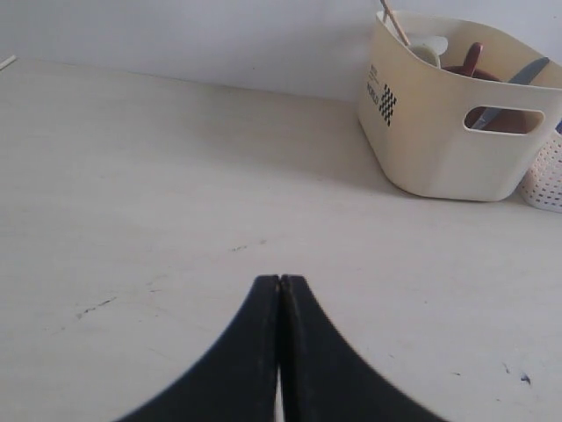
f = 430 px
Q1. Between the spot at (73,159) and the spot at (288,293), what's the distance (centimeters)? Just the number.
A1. 41.2

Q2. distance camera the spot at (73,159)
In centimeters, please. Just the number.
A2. 45.0

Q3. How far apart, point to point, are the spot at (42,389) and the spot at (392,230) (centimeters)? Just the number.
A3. 31.2

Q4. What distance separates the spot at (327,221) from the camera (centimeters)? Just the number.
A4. 42.4

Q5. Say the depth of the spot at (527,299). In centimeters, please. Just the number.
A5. 37.6

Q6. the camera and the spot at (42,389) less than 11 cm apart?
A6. No

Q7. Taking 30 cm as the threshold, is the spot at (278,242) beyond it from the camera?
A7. Yes

